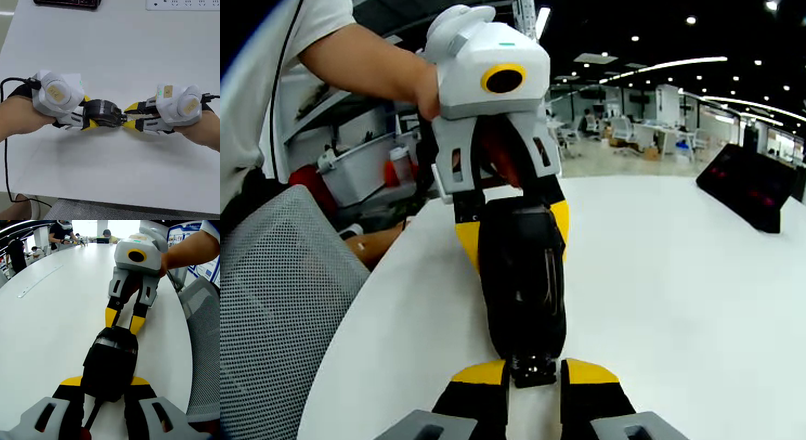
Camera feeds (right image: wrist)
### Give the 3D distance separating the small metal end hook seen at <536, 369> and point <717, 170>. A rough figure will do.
~51 cm

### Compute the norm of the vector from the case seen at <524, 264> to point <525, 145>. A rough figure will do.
~10 cm

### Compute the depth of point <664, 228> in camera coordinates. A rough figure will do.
~24 cm

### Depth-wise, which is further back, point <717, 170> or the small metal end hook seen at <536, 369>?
Point <717, 170>

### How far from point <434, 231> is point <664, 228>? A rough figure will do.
~32 cm

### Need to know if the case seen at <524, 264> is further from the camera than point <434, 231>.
No

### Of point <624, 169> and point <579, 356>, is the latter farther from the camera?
No

